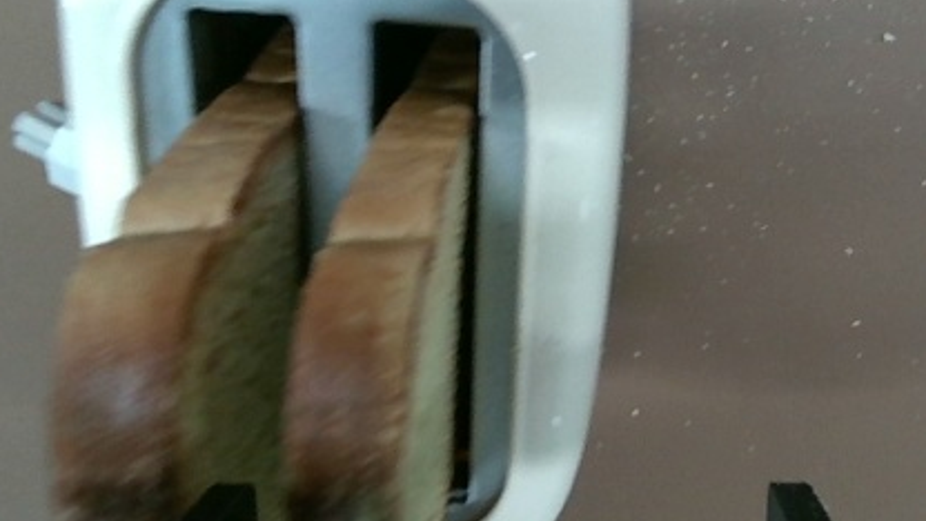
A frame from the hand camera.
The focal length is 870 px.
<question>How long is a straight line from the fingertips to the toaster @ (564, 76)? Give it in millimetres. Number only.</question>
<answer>88</answer>
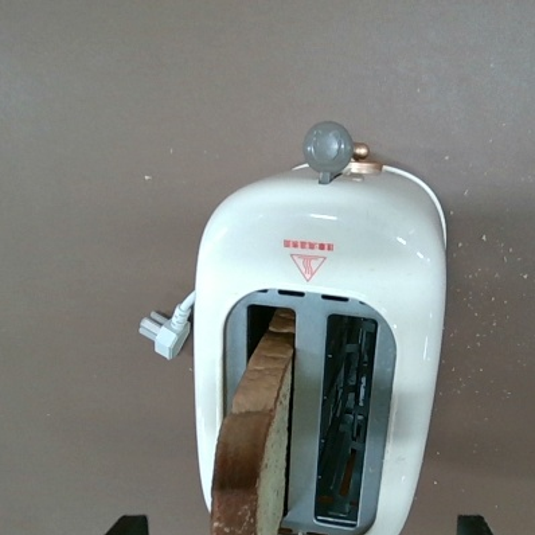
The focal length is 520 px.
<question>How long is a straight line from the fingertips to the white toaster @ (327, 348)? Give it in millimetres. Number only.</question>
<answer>116</answer>
